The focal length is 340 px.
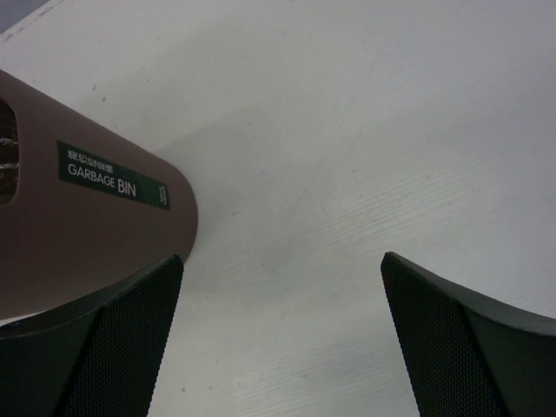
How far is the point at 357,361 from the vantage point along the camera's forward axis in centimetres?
31.1

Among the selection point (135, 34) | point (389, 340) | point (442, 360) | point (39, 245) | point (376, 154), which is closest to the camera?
point (442, 360)

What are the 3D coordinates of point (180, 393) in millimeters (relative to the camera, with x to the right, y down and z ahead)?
(-111, 190, 360)

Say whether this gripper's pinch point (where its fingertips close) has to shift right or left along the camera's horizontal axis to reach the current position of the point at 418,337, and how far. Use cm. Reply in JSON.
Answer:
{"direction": "right", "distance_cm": 4.4}

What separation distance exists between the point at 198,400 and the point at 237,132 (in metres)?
0.288

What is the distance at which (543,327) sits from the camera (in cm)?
6.4

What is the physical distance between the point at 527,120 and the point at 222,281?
324 mm

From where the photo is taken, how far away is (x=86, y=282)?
0.249 meters

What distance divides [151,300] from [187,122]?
0.326 metres

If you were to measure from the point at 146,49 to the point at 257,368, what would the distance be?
40.8 centimetres

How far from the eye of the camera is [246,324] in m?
0.347

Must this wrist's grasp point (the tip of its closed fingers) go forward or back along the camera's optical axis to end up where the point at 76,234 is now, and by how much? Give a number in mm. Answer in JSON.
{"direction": "forward", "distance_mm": 70}

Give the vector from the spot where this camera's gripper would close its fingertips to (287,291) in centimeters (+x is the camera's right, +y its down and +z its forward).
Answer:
(0.4, 5.9, 18.9)

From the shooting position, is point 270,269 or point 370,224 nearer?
point 370,224

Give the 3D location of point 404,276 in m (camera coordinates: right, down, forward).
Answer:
(0.042, 0.022, 0.119)

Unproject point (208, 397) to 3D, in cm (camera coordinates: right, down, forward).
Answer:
(-7.9, 18.9, 35.0)

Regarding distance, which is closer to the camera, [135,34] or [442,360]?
[442,360]

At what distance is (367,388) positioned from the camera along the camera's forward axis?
12.00 inches

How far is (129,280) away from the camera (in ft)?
0.355

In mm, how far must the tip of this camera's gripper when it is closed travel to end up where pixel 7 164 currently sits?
156

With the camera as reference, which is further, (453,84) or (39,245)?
(453,84)

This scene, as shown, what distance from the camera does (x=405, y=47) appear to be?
33.5 centimetres

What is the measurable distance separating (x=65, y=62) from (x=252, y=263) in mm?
405

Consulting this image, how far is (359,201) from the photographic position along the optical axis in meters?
0.329

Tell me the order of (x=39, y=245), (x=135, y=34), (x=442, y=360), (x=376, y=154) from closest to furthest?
(x=442, y=360) → (x=39, y=245) → (x=376, y=154) → (x=135, y=34)

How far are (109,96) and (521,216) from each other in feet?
1.595

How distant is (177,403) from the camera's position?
1.179 ft
